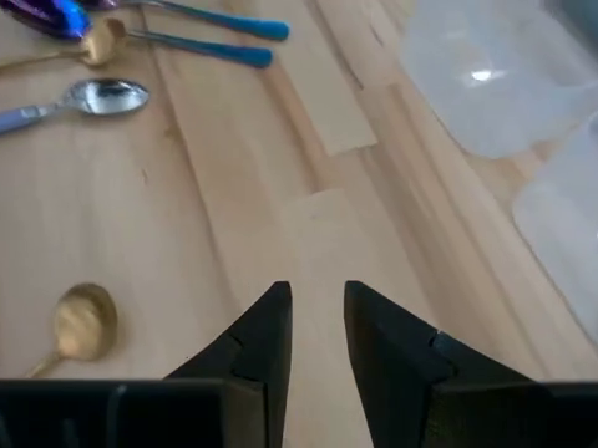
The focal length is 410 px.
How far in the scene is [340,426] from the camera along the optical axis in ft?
0.699

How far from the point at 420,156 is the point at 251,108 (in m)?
0.129

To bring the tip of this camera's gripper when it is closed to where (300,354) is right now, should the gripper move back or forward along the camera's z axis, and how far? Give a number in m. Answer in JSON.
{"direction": "forward", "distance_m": 0.117}

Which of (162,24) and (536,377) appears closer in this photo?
(536,377)

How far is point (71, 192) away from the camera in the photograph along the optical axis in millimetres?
248

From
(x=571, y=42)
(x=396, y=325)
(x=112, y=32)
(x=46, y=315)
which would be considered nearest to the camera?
(x=396, y=325)

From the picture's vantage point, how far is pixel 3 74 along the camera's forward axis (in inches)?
10.99

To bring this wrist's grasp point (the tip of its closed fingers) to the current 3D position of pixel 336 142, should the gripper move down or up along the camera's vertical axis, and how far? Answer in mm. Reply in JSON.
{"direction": "up", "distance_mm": 78}

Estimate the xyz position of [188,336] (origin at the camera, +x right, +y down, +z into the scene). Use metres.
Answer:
(-0.061, 0.062, 0.221)

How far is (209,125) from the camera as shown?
0.935 ft

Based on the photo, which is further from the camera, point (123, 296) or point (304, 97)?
point (304, 97)

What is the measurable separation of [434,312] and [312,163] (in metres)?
0.126

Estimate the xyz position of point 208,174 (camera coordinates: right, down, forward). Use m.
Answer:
(-0.060, -0.033, 0.268)

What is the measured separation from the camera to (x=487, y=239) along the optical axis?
0.277 metres

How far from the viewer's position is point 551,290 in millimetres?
267

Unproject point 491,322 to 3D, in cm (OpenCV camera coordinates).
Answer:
(11.8, 6.1, 25.1)

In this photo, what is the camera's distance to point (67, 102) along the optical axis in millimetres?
272

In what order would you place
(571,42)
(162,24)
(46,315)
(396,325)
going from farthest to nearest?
(571,42) → (162,24) → (46,315) → (396,325)

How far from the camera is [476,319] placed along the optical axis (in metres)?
0.250

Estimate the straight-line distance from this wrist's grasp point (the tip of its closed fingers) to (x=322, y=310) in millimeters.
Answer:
133

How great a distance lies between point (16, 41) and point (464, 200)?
34.8cm

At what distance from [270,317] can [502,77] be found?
35.2cm

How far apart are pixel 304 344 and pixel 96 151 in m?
0.183

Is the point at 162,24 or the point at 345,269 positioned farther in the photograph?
the point at 162,24

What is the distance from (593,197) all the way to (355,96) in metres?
0.192

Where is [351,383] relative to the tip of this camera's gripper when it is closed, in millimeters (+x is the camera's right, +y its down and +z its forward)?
(22, 69, 114)

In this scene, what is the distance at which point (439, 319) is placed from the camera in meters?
0.247
